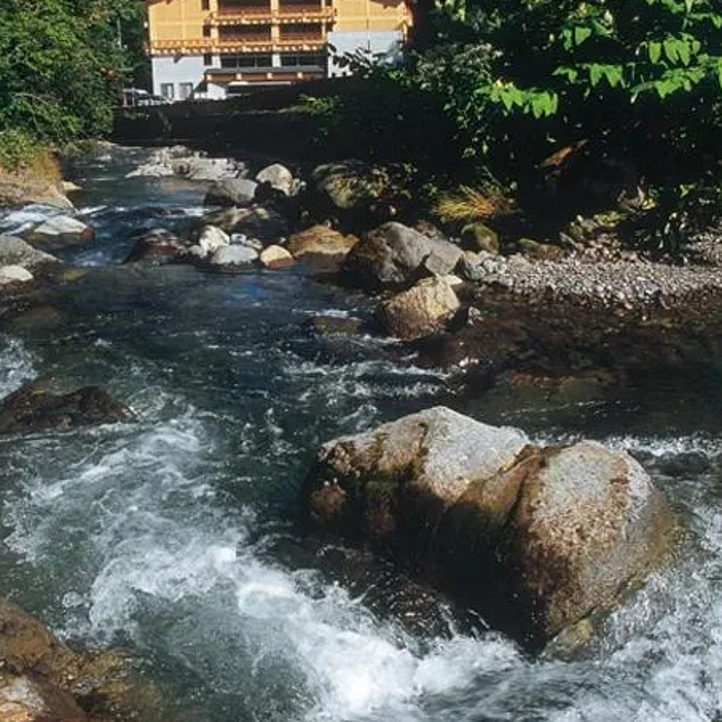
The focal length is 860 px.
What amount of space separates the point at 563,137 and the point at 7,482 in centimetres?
1306

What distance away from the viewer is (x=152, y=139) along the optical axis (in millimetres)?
38213

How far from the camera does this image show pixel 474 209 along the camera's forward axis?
54.8ft

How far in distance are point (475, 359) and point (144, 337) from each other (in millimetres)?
4680

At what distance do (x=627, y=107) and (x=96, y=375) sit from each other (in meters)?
11.0

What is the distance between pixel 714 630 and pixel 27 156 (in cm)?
2140

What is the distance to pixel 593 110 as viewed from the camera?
16452 mm

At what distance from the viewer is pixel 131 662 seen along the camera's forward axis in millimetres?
5797

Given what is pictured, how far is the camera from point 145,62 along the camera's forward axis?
60.1m

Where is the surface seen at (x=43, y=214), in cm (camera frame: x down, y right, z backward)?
(-348, -752, -2015)

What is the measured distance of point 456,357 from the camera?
11115mm

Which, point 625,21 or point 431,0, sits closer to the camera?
point 625,21

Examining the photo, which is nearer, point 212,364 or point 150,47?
point 212,364

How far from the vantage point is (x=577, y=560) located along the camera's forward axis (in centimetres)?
598

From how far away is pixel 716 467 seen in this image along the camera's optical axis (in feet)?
27.0

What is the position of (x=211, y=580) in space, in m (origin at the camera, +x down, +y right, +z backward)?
(1.72, -1.18, -6.77)

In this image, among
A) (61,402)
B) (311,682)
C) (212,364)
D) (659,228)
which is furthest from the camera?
(659,228)

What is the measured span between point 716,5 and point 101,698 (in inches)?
572

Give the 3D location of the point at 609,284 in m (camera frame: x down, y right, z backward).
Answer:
(-1.19, 3.86, -13.50)

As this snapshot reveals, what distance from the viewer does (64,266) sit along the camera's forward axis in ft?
50.1

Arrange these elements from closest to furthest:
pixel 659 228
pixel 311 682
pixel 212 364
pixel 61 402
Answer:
1. pixel 311 682
2. pixel 61 402
3. pixel 212 364
4. pixel 659 228

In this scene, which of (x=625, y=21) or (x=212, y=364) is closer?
(x=212, y=364)

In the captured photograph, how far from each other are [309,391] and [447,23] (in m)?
11.8
